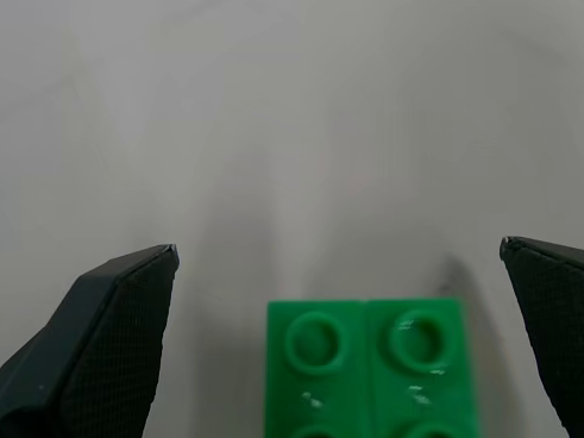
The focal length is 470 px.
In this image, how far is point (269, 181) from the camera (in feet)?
0.397

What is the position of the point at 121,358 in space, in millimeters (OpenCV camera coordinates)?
(-26, 21, 71)

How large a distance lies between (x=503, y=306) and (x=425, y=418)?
1.74 inches

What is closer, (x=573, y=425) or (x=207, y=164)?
(x=573, y=425)

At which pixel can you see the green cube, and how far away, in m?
(370,417), 0.069 m

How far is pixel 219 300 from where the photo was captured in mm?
105

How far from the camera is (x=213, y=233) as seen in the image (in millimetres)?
114

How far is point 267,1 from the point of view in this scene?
151 mm

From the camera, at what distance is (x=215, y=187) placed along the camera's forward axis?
120 millimetres

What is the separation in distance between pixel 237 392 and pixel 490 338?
54mm

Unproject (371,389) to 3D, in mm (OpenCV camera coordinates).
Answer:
(12, 26, 71)

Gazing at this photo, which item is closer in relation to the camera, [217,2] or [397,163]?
[397,163]

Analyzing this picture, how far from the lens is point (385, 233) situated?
113 millimetres

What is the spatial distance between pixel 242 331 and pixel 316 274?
0.071 feet

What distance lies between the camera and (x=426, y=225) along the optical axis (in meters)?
0.113

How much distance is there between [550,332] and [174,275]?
0.078m

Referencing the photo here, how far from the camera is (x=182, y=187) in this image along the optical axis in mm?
121

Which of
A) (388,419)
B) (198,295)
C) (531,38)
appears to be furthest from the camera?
(531,38)
